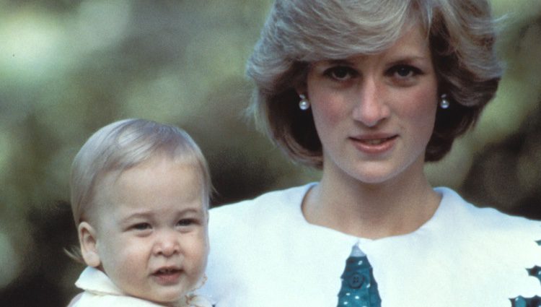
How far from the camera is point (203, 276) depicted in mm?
7613

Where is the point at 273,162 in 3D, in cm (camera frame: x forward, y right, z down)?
(1080, 1, 3)

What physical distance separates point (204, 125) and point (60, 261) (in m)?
0.75

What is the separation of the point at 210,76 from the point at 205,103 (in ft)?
0.36

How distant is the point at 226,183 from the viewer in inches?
425

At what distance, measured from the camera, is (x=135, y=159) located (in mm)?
7234

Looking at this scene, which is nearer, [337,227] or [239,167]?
[337,227]

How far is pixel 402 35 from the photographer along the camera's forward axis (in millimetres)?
7742

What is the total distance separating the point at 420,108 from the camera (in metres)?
7.83

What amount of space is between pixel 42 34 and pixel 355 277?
2631 millimetres

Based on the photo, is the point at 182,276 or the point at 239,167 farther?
the point at 239,167

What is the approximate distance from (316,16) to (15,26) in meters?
2.55

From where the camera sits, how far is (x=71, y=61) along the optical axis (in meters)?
10.3

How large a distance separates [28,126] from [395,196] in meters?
2.34

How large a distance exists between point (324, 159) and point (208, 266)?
0.54 metres

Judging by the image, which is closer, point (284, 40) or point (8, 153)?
point (284, 40)

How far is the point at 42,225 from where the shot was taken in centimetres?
1047

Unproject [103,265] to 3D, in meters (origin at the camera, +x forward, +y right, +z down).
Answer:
(7.35, -0.42, 0.28)

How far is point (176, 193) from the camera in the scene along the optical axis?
23.8 feet

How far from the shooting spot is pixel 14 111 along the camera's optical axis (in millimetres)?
10227

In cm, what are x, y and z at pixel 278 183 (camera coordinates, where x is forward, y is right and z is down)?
(1077, 3, 11)
